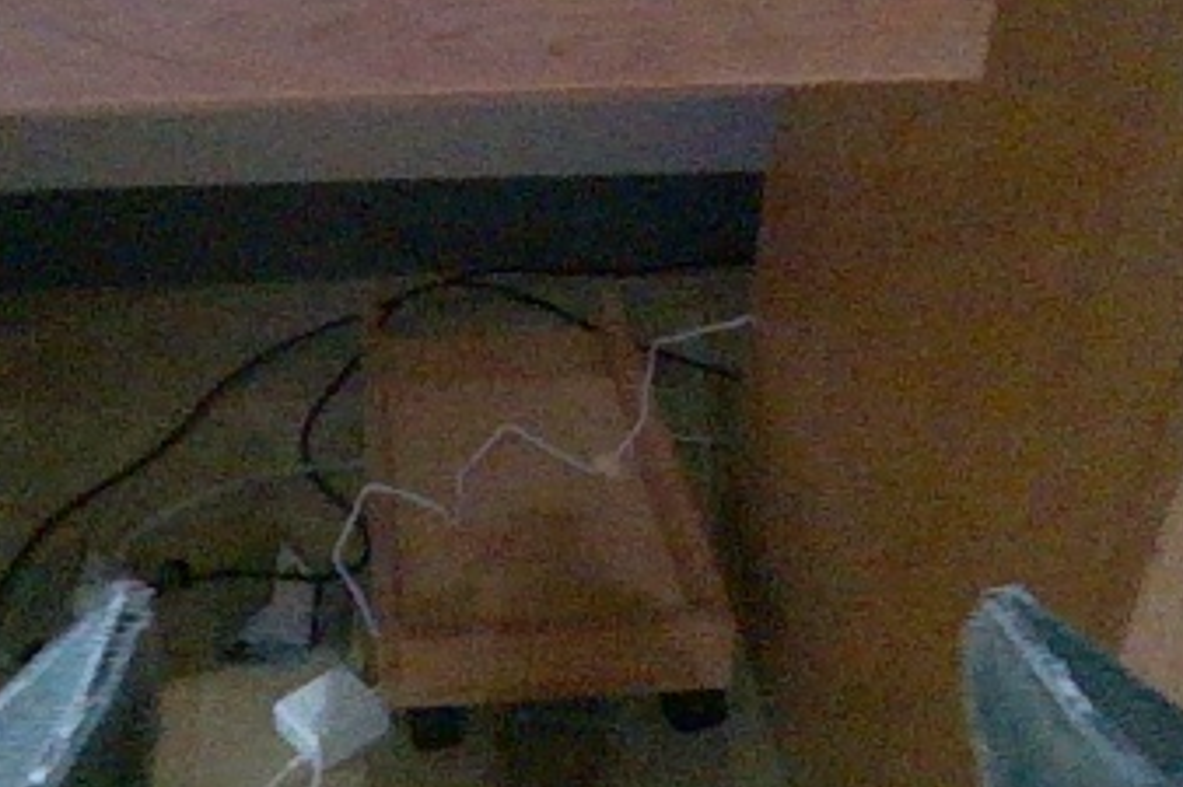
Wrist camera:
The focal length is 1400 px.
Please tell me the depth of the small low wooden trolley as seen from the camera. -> 118.2 cm
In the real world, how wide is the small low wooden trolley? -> 28.6 cm
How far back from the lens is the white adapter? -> 105.1 cm
